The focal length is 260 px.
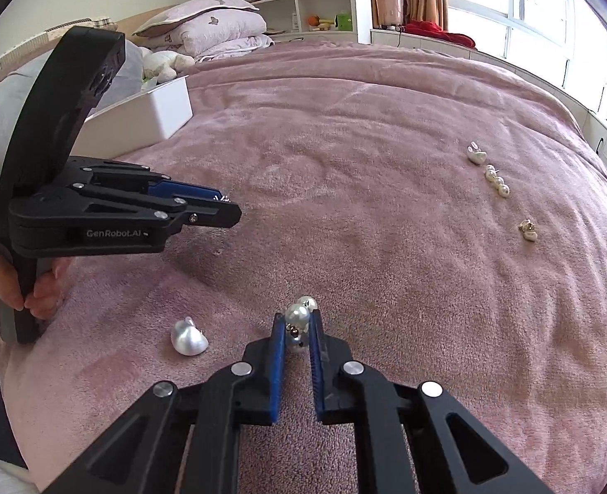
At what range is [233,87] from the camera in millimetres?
503

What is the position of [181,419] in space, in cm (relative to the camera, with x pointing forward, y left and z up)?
(5.3, 3.4, -4.8)

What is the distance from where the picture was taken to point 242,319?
0.136 meters

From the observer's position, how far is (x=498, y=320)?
11.3cm

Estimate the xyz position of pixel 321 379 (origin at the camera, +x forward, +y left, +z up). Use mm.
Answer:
(71, -6, -41)

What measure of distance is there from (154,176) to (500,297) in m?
0.250

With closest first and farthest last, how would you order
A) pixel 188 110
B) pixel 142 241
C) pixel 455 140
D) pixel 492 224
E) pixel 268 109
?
1. pixel 142 241
2. pixel 492 224
3. pixel 455 140
4. pixel 268 109
5. pixel 188 110

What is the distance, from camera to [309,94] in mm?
377

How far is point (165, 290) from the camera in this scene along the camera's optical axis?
15.2 centimetres

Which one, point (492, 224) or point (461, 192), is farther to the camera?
point (461, 192)

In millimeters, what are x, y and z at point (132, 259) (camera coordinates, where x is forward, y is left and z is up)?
(172, 138, -9)

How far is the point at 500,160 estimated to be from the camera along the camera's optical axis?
0.218m

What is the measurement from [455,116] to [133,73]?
880mm

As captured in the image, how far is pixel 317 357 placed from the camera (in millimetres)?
81

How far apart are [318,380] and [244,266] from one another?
4.03 inches

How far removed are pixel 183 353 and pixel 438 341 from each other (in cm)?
13.8

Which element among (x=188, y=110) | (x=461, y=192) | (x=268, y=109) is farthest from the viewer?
(x=188, y=110)

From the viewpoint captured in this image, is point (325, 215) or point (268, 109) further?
point (268, 109)

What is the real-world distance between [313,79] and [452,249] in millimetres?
462

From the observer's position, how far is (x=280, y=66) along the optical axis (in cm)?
54.2

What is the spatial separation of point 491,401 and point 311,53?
843 millimetres

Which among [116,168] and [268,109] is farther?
[268,109]

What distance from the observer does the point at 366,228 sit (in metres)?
0.168
